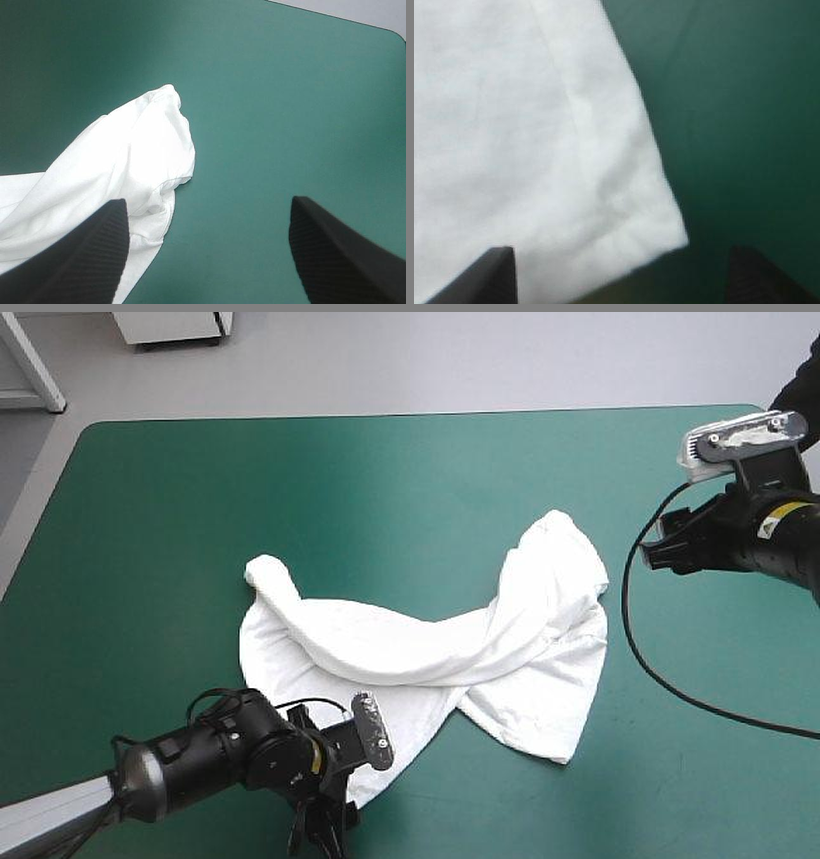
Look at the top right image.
From the lens, the bare teal-green cover at x=795, y=94 is about 13.1 cm away.
From the lens, the spot at x=567, y=220 is about 13.4 cm away.
From the lens, the T-shirt at x=464, y=122 is about 13.2 cm away.
From the lens, the spot at x=447, y=146 is about 13.2 cm away.
From the lens, the spot at x=782, y=178 is about 13.5 cm away.
